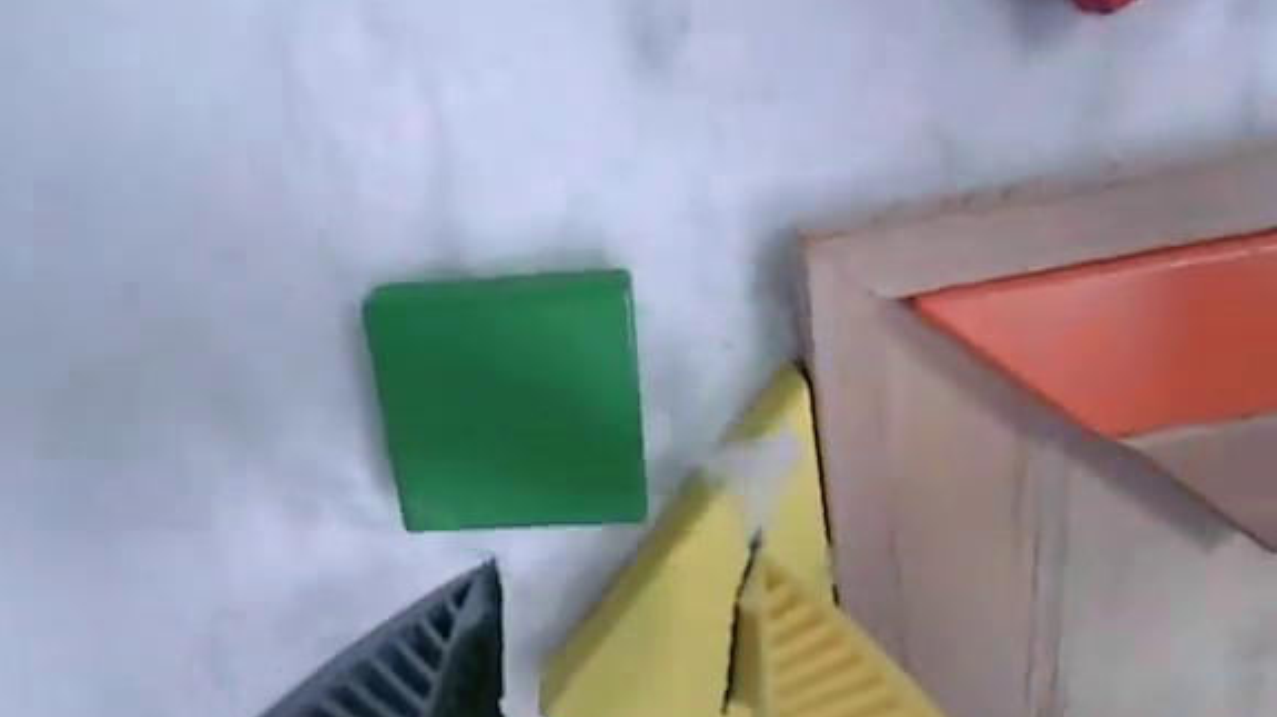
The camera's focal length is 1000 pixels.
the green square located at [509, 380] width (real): 4 centimeters
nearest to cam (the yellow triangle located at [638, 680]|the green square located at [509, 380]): The green square
